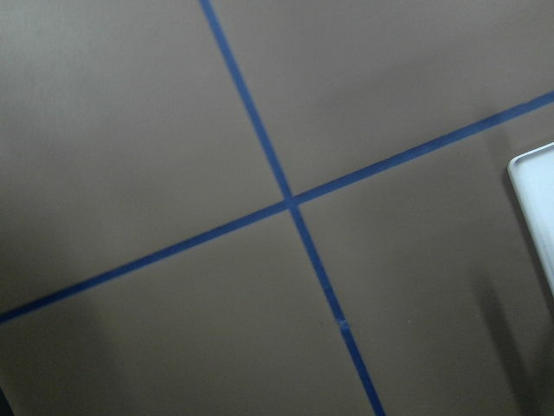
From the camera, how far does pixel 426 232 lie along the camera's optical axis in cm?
38.8

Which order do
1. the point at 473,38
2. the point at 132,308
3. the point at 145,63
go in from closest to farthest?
the point at 473,38, the point at 145,63, the point at 132,308

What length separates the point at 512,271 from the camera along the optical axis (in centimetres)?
38.4

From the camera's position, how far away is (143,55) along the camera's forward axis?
1.305 feet

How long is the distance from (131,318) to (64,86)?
0.252 metres

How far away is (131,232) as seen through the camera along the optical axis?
42.2 cm

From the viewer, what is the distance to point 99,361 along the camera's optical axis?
44.5 centimetres

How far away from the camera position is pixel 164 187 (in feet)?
1.352

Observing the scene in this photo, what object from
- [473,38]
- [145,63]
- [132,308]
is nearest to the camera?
[473,38]

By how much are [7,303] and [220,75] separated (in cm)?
34.5

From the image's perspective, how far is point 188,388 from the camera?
0.437m

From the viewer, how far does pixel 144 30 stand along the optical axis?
1.295 ft

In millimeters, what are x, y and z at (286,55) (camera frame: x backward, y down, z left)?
(-383, -147, -9)

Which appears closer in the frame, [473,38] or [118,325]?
[473,38]

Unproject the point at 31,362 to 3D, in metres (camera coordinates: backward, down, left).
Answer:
(-0.454, 0.173, 0.279)

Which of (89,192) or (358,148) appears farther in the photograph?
(89,192)

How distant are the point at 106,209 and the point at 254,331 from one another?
0.658 feet

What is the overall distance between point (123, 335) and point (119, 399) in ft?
0.250

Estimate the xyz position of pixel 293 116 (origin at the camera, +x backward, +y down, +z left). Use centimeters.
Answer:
(-38.9, -9.1, -1.5)

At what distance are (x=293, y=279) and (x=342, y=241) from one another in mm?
63

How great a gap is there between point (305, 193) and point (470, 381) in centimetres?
25.0

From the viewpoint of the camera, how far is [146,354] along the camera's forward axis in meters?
0.437

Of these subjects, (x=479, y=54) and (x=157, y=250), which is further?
(x=157, y=250)
